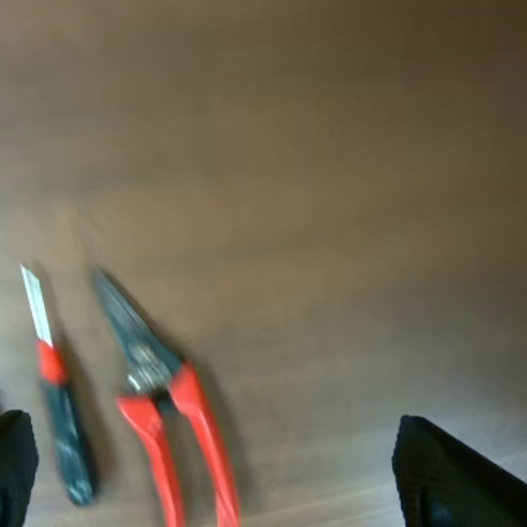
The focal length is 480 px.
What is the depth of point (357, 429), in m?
0.298
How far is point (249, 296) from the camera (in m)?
0.301
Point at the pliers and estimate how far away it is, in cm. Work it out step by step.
Position in the image: (164, 387)
Edge pixels: (123, 415), (199, 384)
Size in the image = √((199 − 123)² + (415 − 384)²) = 82 px
Real size ≈ 4.9 cm
Depth = focal length × real size / size in the image = 480 × 4.9 / 82 = 28.7 cm
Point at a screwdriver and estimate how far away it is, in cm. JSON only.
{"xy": [73, 448], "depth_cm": 27.5}
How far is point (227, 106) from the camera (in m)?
0.306
